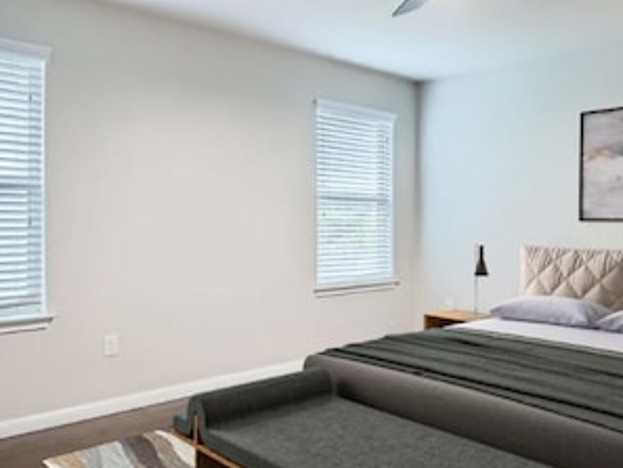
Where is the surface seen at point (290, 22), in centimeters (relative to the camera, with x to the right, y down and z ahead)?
(-12, -135, 404)

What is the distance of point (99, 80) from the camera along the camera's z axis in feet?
12.5

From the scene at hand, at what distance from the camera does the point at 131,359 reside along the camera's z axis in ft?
13.1

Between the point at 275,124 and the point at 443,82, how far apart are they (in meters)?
1.69

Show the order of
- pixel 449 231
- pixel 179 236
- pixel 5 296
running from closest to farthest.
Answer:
pixel 5 296 → pixel 179 236 → pixel 449 231

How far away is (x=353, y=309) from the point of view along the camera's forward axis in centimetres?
524

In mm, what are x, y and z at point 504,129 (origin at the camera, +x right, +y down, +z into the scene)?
(1557, -840, 4942)

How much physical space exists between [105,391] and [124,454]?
72 centimetres

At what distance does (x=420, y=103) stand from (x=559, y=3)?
2.17 metres

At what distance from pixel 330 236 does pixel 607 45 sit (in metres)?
2.47

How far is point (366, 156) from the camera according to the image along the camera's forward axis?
532 centimetres

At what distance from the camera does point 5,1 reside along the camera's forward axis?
11.4ft

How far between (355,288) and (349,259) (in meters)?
0.25

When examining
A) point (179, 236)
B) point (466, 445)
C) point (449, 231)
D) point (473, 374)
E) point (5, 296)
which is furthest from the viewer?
point (449, 231)

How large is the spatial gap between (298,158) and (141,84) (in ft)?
4.27

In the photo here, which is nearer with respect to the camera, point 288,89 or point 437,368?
point 437,368

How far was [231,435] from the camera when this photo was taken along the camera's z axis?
245 centimetres

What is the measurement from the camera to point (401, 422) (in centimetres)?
251

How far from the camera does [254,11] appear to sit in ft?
12.7

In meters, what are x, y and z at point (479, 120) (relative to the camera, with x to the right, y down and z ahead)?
(1.40, -0.94, 5.13)

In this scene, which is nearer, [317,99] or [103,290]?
[103,290]

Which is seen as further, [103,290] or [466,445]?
[103,290]

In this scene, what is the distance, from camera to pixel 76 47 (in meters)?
3.73
